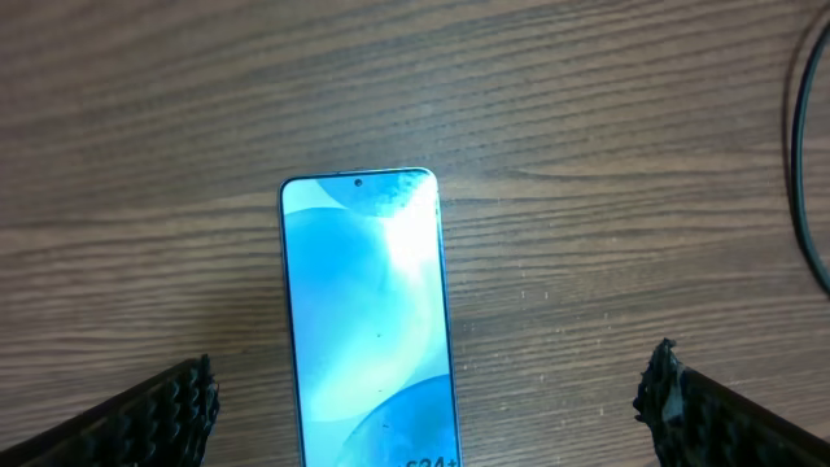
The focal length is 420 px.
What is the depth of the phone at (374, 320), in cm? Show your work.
Actual span ≈ 7.4 cm
Opposite edges: (291, 328), (446, 315)
Span in pixels = sqrt((446 - 291)^2 + (328 - 315)^2) = 156 px
Distance from the camera = focal length * actual span / span in pixels = 420 * 7.4 / 156 = 19.9 cm
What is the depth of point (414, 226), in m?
0.206
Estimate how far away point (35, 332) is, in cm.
18.8
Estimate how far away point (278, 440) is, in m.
0.201
